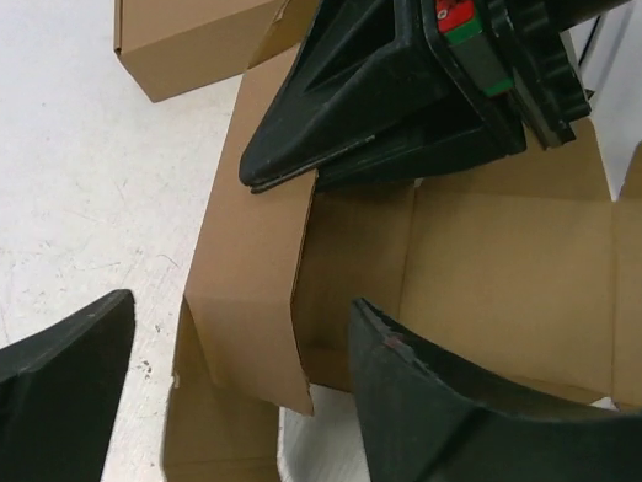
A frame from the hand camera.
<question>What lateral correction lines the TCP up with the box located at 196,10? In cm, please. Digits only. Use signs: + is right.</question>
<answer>-3.9</answer>
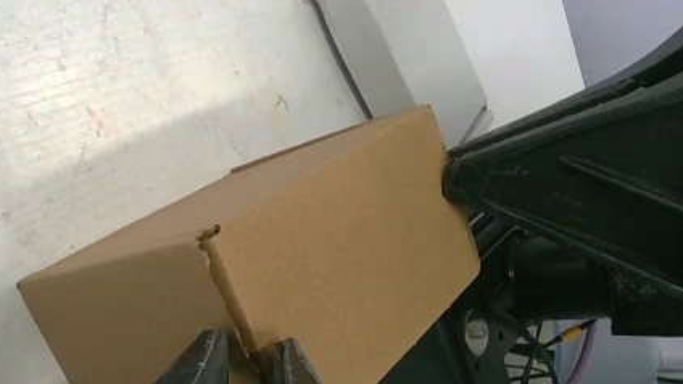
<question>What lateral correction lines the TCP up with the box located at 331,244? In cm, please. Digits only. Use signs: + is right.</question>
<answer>2.1</answer>
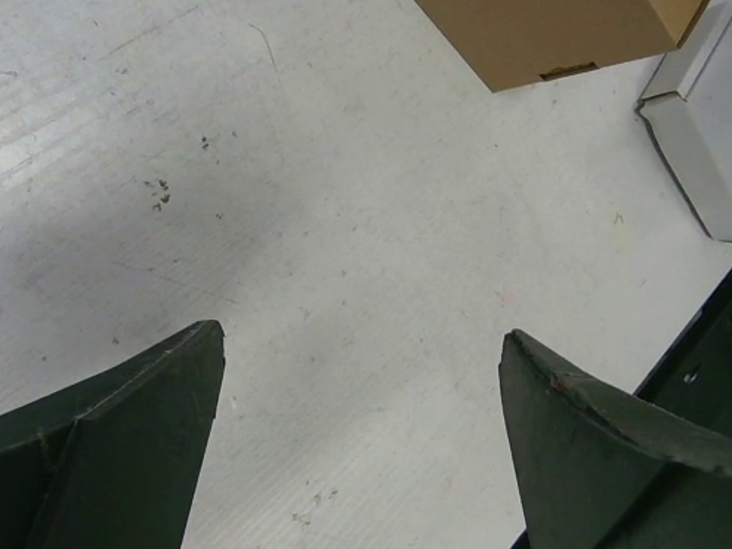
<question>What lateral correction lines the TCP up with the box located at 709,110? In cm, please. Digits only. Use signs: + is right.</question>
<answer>20.0</answer>
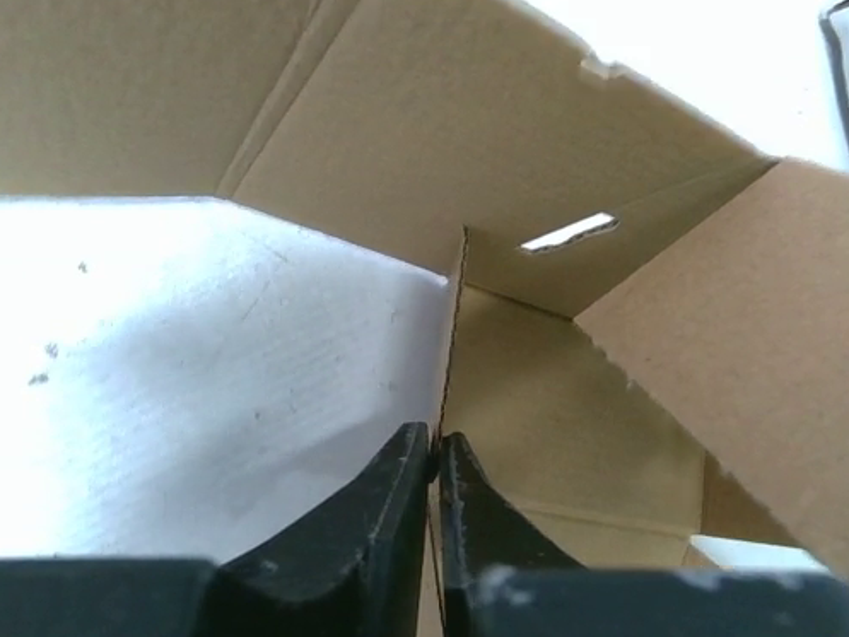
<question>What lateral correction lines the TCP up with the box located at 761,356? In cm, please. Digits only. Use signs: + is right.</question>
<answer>5.8</answer>
